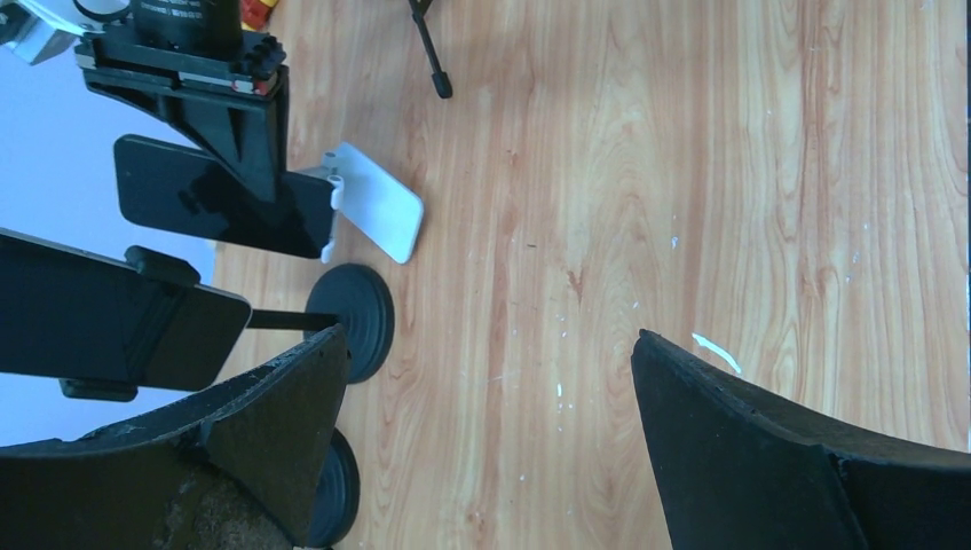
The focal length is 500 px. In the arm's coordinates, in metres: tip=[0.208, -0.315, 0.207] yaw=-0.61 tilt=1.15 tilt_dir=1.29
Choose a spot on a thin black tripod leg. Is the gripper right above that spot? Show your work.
Thin black tripod leg: pixel (426, 40)
Where the gripper would land: (674, 349)
Gap right in the image ~ -0.180 m
Gap up in the image ~ 0.256 m
Image right, in the arm's axes = (cos(yaw), sin(yaw)) = (cos(-0.61), sin(-0.61)) = (0.820, -0.573)
Image up, in the arm's axes = (-sin(yaw), cos(yaw)) = (0.573, 0.820)
Move = gap right * image right + gap up * image up = -0.180 * (0.820, -0.573) + 0.256 * (0.573, 0.820) = (-0.001, 0.313) m
Target = tip + move = (0.208, -0.315) + (-0.001, 0.313) = (0.207, -0.002) m
Distance to move = sqrt((-0.001)**2 + 0.313**2) = 0.313 m
Lined up (within 0.02 m)? 0.313 >= 0.02, so no
